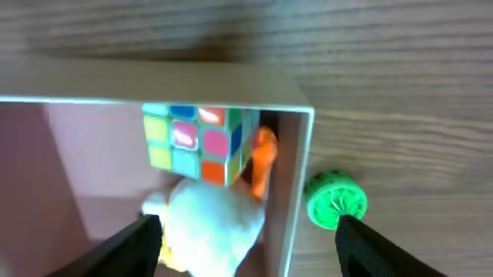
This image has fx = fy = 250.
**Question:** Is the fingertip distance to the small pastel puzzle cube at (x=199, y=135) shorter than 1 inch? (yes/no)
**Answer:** No.

